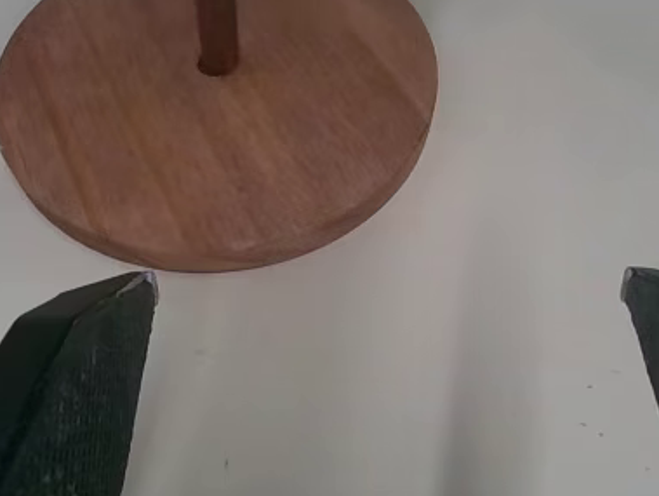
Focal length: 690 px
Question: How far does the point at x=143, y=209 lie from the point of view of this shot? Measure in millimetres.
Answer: 193 mm

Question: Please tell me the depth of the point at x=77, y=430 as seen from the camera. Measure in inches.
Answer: 2.9 in

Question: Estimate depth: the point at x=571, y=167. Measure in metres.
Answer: 0.214 m

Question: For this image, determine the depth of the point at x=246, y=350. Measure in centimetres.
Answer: 18.4 cm

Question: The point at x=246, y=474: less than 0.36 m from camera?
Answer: yes

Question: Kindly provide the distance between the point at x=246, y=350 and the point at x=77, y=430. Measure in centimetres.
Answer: 11.0 cm

